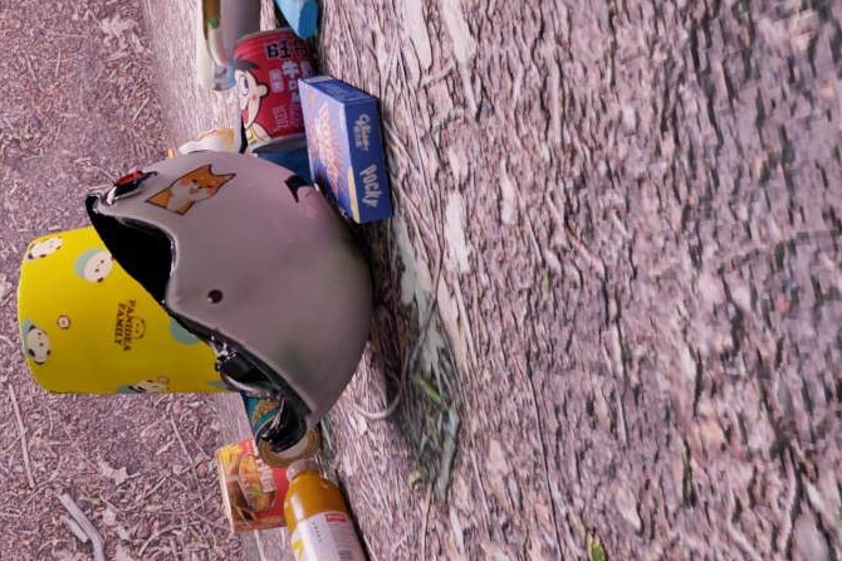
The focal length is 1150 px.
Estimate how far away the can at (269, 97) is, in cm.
96.0
